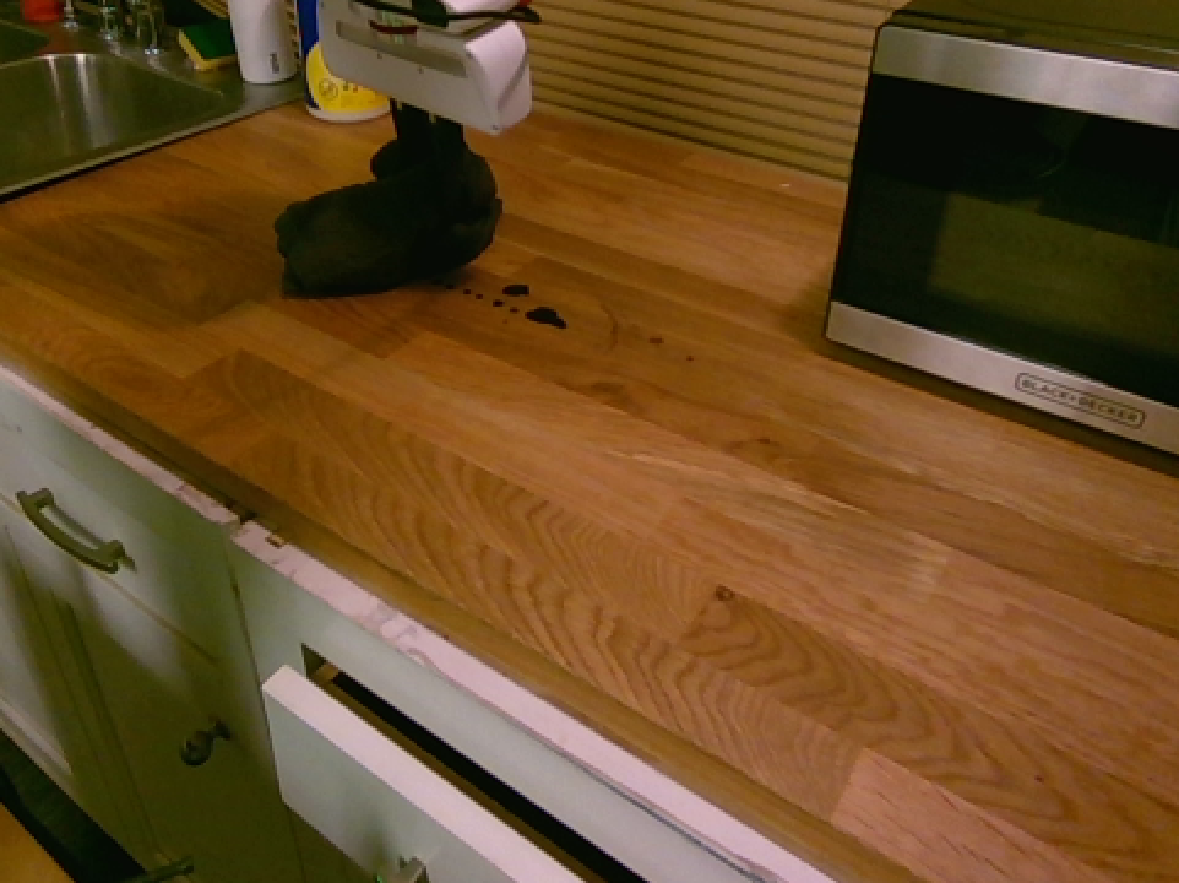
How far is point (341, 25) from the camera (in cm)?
74.7
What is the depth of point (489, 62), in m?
0.648
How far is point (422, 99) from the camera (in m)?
0.720
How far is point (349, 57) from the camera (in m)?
0.757
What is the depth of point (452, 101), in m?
0.698
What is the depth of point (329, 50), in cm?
77.0
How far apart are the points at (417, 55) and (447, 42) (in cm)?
5.4
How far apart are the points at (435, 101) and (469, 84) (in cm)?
4.5
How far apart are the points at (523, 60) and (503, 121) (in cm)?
4.4
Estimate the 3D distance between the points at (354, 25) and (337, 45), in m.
0.031
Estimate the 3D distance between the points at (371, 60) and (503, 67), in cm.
13.4
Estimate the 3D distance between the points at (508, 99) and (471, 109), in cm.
3.2
